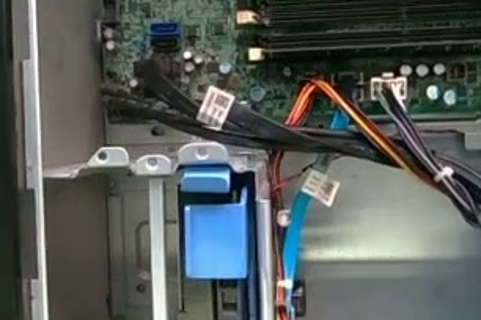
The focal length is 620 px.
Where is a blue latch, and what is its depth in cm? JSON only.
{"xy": [217, 217], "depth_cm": 22.0}
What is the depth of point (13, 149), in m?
0.210
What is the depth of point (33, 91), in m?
0.214
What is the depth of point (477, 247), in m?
0.364
